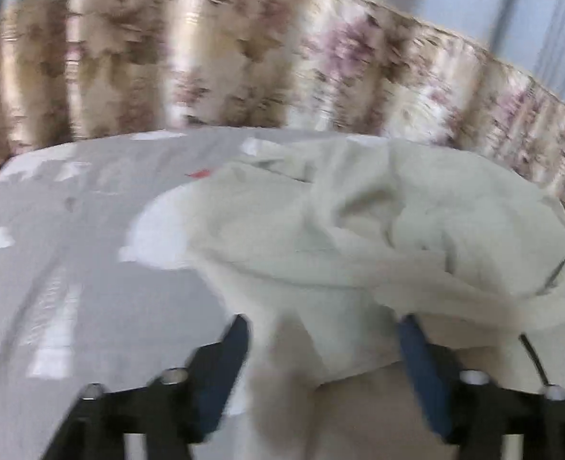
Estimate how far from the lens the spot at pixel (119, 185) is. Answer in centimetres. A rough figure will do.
Approximately 29 cm.

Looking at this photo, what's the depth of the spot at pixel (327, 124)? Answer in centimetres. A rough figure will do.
Roughly 52 cm.

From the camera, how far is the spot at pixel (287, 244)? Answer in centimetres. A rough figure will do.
Roughly 24 cm from the viewpoint.

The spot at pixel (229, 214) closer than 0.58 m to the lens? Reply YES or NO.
YES

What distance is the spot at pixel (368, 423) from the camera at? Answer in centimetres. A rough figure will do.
Roughly 14 cm from the viewpoint.

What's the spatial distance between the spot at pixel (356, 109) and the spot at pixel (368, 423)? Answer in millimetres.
~513 mm

